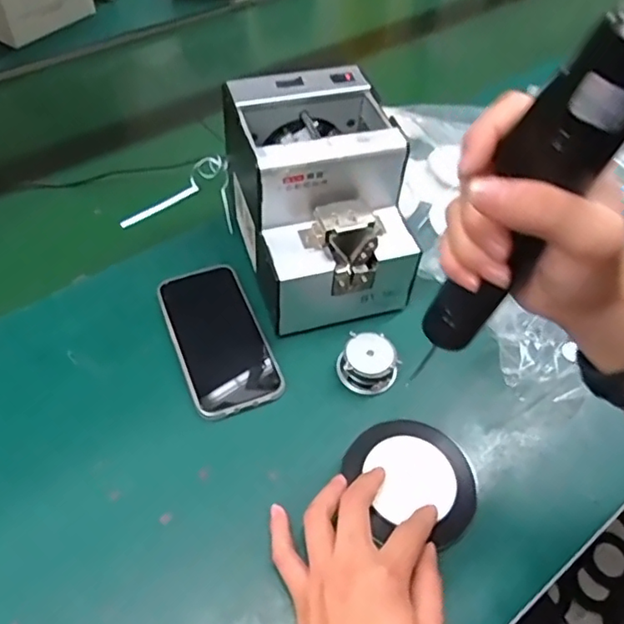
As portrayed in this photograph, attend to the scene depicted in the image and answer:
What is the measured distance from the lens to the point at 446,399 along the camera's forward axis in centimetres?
48.7

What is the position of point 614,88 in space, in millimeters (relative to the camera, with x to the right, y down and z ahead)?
(115, -85, 222)

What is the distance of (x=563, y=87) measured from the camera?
0.245 meters

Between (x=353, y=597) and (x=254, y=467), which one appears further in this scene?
(x=254, y=467)

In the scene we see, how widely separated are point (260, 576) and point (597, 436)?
0.290m

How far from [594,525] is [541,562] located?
55 mm

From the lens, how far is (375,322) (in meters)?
0.519

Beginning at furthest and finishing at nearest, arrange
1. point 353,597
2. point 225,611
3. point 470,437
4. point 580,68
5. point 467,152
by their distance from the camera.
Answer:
point 470,437 > point 225,611 > point 353,597 > point 467,152 > point 580,68

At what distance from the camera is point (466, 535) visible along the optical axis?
1.381 ft

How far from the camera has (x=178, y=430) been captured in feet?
1.501

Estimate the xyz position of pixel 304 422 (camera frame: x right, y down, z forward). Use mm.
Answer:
(-6, 89, 471)

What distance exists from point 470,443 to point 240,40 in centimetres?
77.7

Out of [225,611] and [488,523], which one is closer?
[225,611]

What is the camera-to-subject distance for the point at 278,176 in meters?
0.449

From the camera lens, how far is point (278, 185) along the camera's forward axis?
0.454 metres

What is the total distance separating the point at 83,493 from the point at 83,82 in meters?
0.635

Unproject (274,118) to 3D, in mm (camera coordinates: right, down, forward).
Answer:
(-32, -165, 502)

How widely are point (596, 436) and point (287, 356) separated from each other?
0.262 meters

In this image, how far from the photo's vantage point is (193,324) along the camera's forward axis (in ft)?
1.690

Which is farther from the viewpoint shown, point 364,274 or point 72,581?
point 364,274

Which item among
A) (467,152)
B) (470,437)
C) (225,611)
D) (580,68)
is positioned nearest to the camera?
(580,68)

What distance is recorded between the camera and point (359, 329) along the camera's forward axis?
51.6cm

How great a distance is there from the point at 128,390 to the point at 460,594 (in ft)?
0.968
